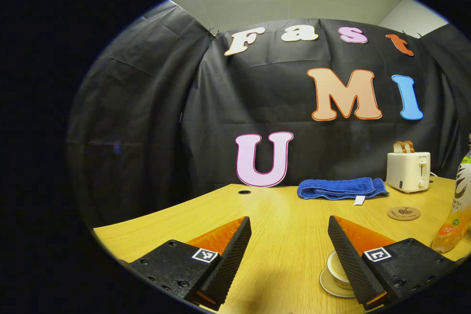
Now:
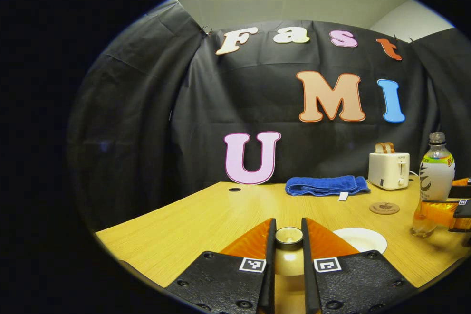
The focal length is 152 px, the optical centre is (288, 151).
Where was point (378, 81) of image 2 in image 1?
[393, 77]
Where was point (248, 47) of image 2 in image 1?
[257, 47]
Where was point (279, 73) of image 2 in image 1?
[290, 71]
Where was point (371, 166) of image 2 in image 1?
[390, 167]
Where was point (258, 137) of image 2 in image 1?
[270, 137]
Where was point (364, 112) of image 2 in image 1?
[380, 109]
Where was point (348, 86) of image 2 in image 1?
[361, 82]
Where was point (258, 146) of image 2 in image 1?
[270, 147]
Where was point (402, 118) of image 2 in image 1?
[420, 115]
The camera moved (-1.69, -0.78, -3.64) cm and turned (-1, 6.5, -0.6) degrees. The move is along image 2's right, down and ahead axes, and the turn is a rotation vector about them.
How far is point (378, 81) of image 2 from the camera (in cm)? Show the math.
In image 1: (393, 77)
Lens distortion: too large to triangulate
Depth by eye ≈ 70.2 cm
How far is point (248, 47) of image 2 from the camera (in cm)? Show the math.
In image 1: (257, 47)
Lens distortion: too large to triangulate
Depth by eye ≈ 74.1 cm
